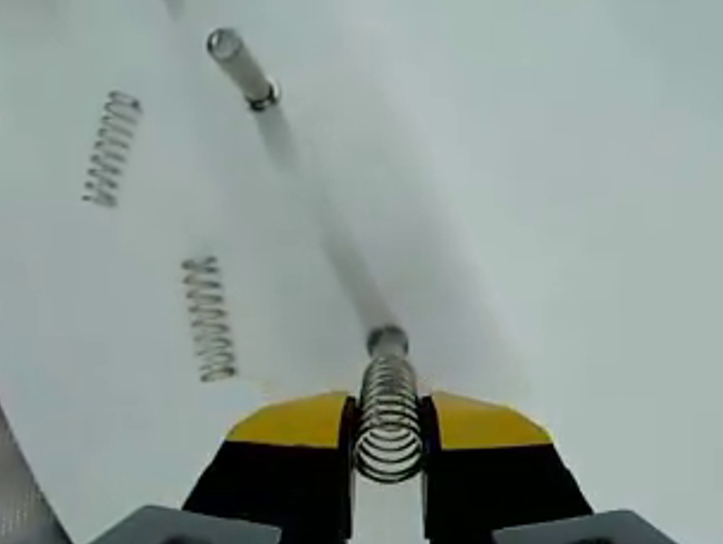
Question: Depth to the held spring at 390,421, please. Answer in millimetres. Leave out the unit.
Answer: 116

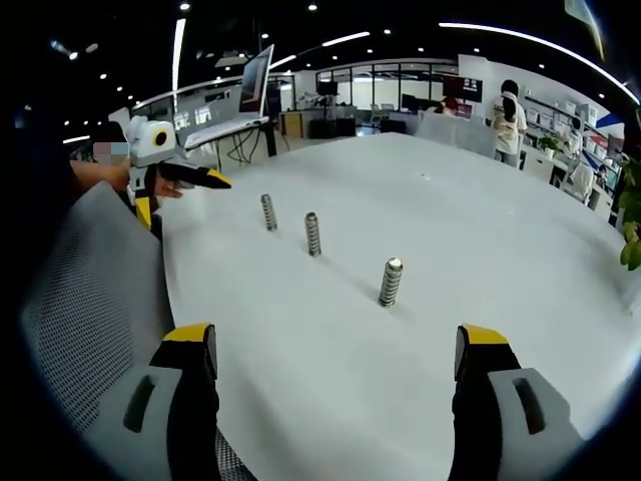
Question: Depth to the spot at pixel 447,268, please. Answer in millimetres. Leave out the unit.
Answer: 240

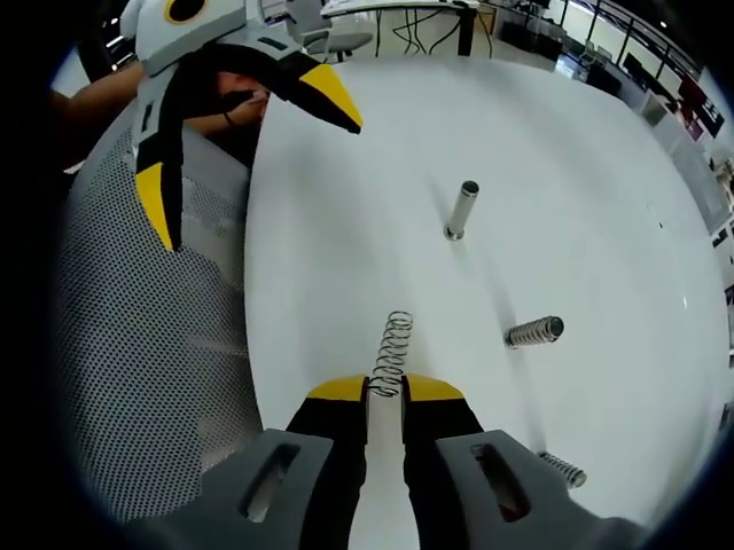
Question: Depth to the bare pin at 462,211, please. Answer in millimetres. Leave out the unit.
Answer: 157

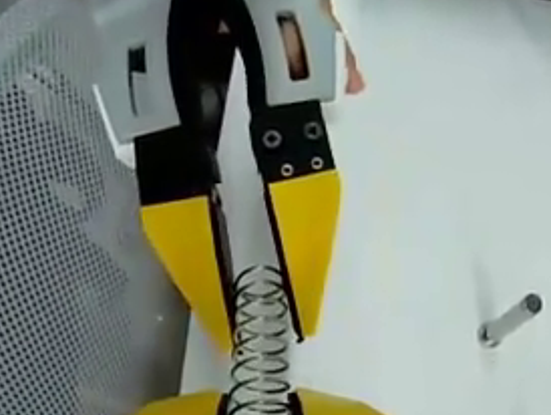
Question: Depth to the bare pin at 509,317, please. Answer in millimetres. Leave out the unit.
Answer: 200

